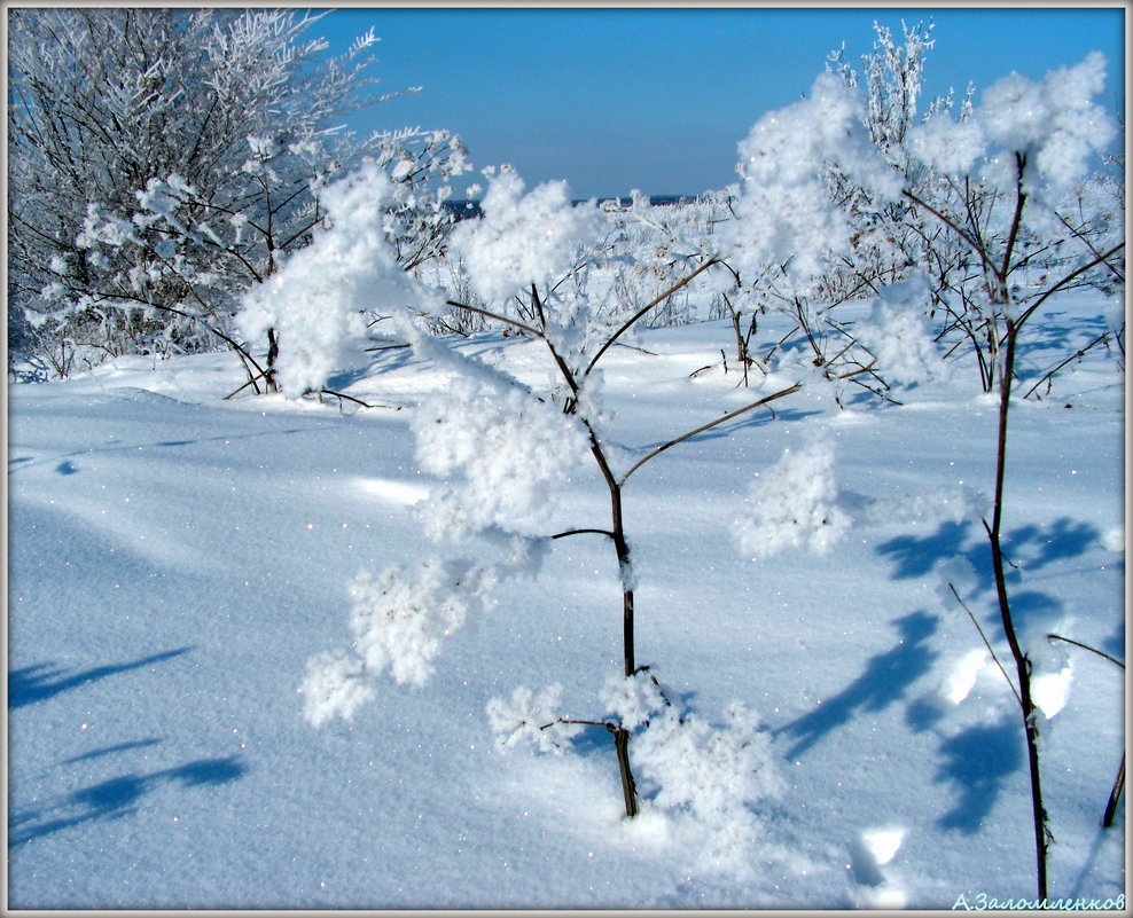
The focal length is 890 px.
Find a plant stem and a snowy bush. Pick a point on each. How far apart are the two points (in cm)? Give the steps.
Plant stem: pixel (1007, 621), depth ≈ 85.2 cm
Snowy bush: pixel (187, 170), depth ≈ 426.0 cm
Offset in the image plane ≈ 271.5 cm
Depth offset = 426.0 − 85.2 = 340.8 cm
Straight-line distance = √(offset in the image plane² + depth offset²) = √(271.5² + 340.8²) = 435.7 cm
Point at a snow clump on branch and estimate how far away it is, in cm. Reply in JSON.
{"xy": [801, 183], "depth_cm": 78.4}
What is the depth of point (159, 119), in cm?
423.6
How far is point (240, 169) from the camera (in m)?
4.277
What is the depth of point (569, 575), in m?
1.442
